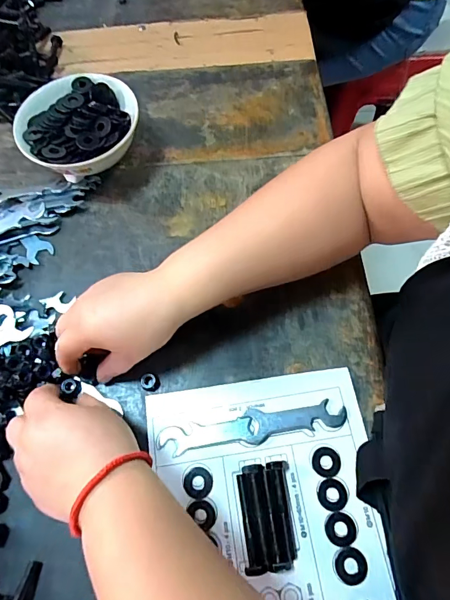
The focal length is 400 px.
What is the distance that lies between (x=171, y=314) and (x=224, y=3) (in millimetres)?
556

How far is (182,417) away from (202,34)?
0.554 metres

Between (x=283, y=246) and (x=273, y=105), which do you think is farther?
(x=273, y=105)

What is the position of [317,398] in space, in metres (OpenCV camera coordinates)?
(0.085, 0.090, 0.370)

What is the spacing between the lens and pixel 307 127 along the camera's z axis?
496mm

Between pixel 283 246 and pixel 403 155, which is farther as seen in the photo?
pixel 283 246

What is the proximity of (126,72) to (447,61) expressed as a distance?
462mm

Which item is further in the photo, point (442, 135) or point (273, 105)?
point (273, 105)

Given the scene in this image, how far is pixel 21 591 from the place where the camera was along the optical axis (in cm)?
32.2

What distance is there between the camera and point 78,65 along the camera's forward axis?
0.568 meters

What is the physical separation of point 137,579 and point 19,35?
66.9 cm

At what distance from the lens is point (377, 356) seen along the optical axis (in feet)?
1.265

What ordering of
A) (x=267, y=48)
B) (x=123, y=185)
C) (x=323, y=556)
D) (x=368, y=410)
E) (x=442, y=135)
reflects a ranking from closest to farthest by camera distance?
(x=442, y=135) < (x=323, y=556) < (x=368, y=410) < (x=123, y=185) < (x=267, y=48)

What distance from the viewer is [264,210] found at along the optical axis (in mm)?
327

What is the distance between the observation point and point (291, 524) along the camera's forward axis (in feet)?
1.091

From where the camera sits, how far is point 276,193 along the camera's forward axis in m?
0.331

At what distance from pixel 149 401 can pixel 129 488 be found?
12.0 centimetres

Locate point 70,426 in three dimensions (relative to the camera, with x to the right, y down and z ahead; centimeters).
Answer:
(-11.0, 9.0, 28.8)

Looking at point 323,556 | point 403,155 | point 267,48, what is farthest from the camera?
point 267,48

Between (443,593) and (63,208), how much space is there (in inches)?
18.27

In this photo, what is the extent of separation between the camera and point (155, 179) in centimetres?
48.0

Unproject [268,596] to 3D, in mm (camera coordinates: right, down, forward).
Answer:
(33, 229, 317)

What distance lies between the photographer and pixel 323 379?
0.376 metres
